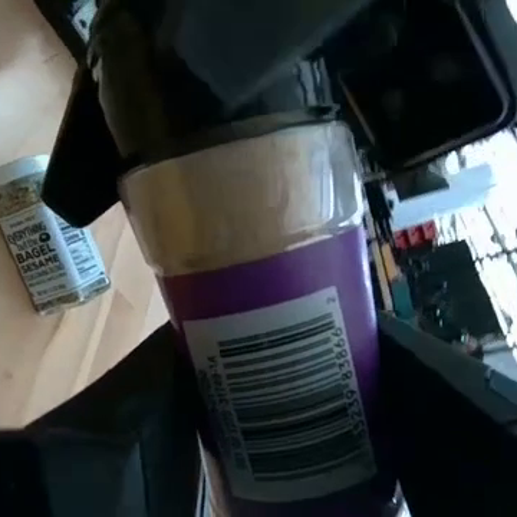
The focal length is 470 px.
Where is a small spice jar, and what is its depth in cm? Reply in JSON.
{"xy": [53, 246], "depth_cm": 31.6}
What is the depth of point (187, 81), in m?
0.070
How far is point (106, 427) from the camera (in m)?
0.059
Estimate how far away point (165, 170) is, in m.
0.074
